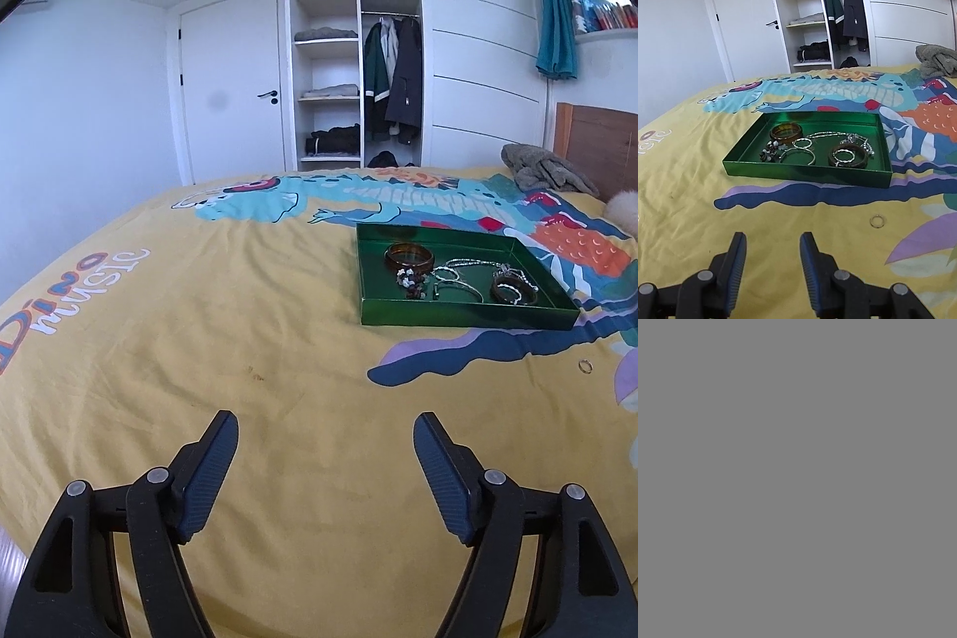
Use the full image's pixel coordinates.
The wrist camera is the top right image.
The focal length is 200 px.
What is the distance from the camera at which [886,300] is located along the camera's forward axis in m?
0.062

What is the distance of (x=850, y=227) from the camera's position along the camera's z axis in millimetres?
250

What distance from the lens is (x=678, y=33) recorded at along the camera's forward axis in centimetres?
166.8

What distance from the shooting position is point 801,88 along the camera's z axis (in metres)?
0.785

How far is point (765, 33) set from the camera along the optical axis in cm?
200.9

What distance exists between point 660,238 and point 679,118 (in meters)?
0.687

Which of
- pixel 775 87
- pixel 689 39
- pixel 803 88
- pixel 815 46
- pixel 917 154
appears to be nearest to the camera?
pixel 917 154

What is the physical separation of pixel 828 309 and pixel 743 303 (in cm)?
17.4

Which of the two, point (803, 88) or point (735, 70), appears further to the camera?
point (735, 70)

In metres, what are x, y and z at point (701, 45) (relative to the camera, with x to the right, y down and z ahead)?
(-1.129, -1.482, 2.016)

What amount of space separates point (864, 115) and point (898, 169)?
18.4 centimetres

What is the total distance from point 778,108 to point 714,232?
45.4 centimetres

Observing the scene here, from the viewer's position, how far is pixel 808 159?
0.385 m

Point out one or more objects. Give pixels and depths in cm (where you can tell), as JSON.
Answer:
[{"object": "silver chain", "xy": [828, 135]}, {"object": "small ring", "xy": [876, 220]}, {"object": "green tray", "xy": [808, 173], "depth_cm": 32.4}, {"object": "brown bangle", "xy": [787, 131]}]

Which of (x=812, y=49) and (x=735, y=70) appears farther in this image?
(x=735, y=70)

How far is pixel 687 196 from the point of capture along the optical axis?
344mm

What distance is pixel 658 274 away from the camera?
0.674 feet

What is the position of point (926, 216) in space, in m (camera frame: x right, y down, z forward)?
(0.185, 0.072, 0.234)
